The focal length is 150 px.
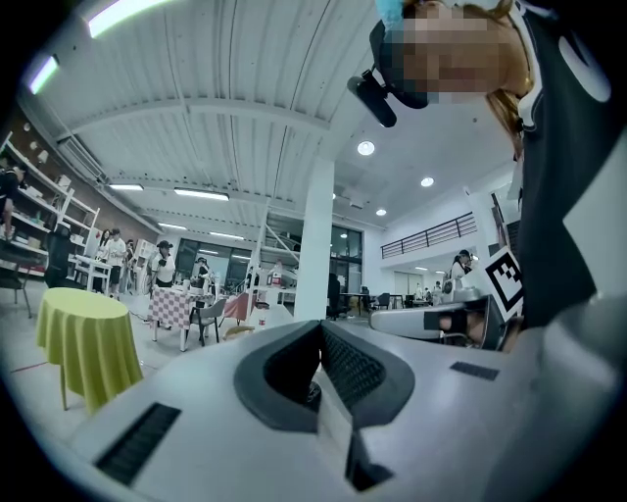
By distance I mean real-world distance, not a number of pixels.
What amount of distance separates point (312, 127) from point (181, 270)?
604.1 cm

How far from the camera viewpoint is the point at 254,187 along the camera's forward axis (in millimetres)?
2802

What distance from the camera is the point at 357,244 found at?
784.9cm

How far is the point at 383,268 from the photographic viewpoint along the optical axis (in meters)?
7.769

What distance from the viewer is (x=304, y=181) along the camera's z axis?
2.619 meters

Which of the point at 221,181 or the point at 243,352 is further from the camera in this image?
the point at 221,181

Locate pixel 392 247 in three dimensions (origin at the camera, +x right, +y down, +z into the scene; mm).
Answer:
(4138, -41, 7588)

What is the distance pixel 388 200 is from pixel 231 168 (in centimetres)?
629.1

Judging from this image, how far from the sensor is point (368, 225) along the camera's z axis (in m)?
8.124

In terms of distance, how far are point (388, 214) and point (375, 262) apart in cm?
267.9

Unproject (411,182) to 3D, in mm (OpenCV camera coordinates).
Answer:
(3733, -2573, 4950)

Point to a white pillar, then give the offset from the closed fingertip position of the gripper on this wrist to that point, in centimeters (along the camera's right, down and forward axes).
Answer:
(315, 256), offset (-1.5, 2.5, 131.1)

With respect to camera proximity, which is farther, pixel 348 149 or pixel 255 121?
pixel 348 149

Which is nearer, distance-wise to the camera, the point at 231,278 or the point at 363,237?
the point at 231,278

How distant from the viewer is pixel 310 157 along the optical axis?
6.763 feet

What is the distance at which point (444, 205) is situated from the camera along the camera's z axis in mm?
5106

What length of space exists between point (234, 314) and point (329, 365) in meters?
3.323

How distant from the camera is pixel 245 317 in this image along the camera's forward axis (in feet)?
9.014
